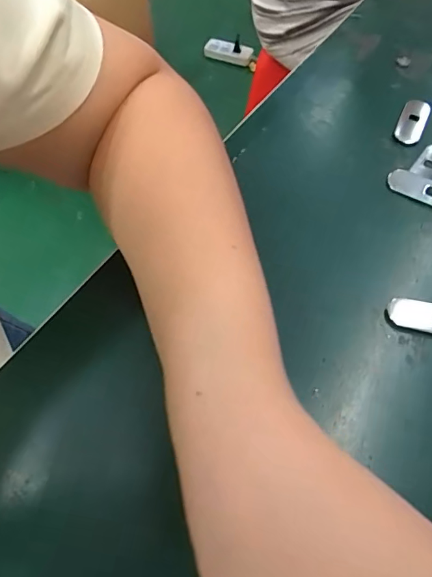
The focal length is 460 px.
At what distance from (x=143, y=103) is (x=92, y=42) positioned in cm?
3.6

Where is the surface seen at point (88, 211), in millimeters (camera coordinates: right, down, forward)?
(-332, -202, 1223)

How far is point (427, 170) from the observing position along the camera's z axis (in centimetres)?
31.2

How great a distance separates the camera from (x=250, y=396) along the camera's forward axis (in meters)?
0.13

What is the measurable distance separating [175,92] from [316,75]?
0.18 metres

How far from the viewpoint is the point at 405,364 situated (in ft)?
0.80

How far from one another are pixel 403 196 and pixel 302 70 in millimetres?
152

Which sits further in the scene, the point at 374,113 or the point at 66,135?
the point at 374,113

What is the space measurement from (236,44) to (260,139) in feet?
4.45

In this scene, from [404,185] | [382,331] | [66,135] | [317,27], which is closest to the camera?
[66,135]

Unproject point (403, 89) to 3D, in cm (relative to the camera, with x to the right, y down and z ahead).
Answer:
(15.2, -16.1, 36.0)

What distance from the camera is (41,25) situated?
19.4cm

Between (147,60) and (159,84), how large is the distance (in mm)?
19

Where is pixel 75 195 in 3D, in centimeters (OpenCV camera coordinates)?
(-36.9, -24.7, 122.7)

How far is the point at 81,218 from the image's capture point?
1206mm

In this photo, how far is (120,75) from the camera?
24.7 centimetres

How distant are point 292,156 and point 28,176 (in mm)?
1008

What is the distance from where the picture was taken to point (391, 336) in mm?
253

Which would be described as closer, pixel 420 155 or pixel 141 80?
pixel 141 80

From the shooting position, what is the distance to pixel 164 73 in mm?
254

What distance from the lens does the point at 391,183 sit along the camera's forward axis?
0.31 metres

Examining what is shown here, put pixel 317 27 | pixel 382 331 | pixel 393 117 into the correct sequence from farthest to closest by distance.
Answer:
pixel 317 27 > pixel 393 117 > pixel 382 331

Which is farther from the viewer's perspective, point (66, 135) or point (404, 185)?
point (404, 185)
